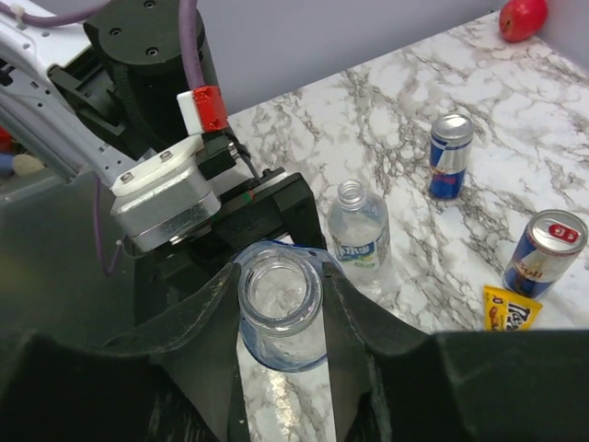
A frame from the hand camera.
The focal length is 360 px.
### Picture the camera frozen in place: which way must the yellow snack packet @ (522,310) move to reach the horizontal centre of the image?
Left

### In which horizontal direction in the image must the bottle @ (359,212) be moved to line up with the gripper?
Left

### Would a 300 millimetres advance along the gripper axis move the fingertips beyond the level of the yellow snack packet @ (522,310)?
Yep

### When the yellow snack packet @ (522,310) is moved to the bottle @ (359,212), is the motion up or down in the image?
Up

